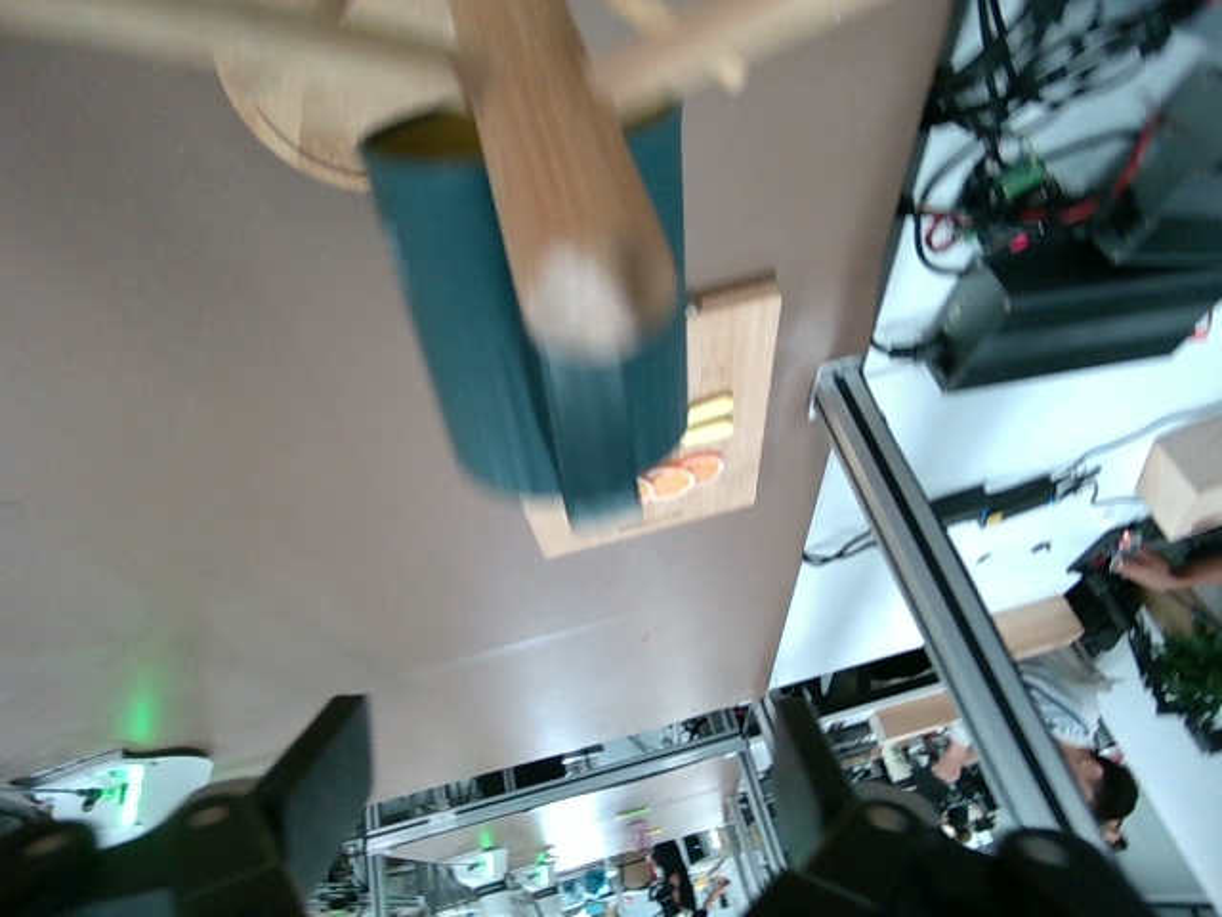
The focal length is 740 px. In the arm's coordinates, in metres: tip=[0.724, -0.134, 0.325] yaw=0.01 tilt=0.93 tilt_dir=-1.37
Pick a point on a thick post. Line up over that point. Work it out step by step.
Thick post: at (554, 172)
Spot straight below the gripper: (410, 25)
Gap right in the image ~ 0.018 m
Gap up in the image ~ 0.104 m, ignoring height (the point only appears below the landing spot because of the viewpoint)
Image right, in the arm's axes = (cos(yaw), sin(yaw)) = (cos(0.01), sin(0.01)) = (1.000, 0.010)
Image up, in the arm's axes = (-sin(yaw), cos(yaw)) = (-0.010, 1.000)
Move = gap right * image right + gap up * image up = 0.018 * (1.000, 0.010) + 0.104 * (-0.010, 1.000) = (0.017, 0.104) m
Goal = tip + move = (0.724, -0.134) + (0.017, 0.104) = (0.741, -0.030) m
Length of the move = sqrt(0.017**2 + 0.104**2) = 0.105 m
Already lined up (within 0.02 m)? 0.105 >= 0.02, so no
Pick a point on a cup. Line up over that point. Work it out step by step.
Cup: at (468, 325)
Spot straight below the gripper: (410, 25)
Gap right in the image ~ 0.000 m
Gap up in the image ~ 0.072 m, ignoring height (the point only appears below the landing spot because of the viewpoint)
Image right, in the arm's axes = (cos(yaw), sin(yaw)) = (cos(0.01), sin(0.01)) = (1.000, 0.010)
Image up, in the arm's axes = (-sin(yaw), cos(yaw)) = (-0.010, 1.000)
Move = gap right * image right + gap up * image up = 0.000 * (1.000, 0.010) + 0.072 * (-0.010, 1.000) = (-0.001, 0.072) m
Goal = tip + move = (0.724, -0.134) + (-0.001, 0.072) = (0.723, -0.062) m
Length of the move = sqrt((-0.001)**2 + 0.072**2) = 0.072 m
Already lined up (within 0.02 m)? 0.072 >= 0.02, so no
